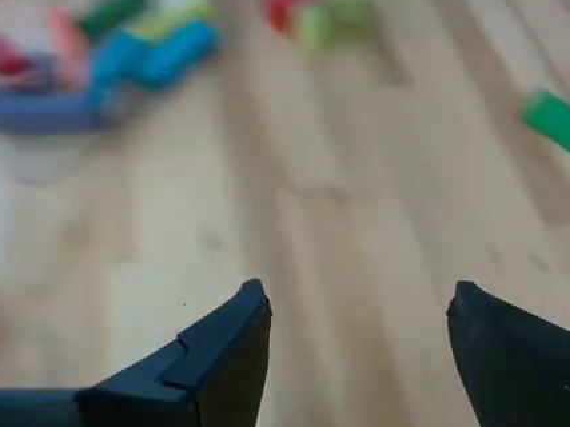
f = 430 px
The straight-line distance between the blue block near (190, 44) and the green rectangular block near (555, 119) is 30.4 centimetres.
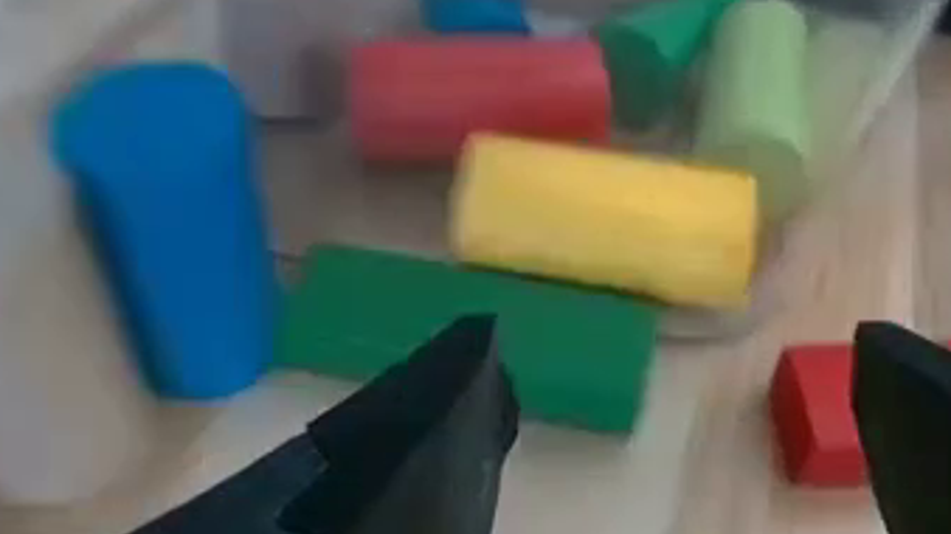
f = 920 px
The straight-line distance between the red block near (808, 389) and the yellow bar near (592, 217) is 5.5 centimetres.
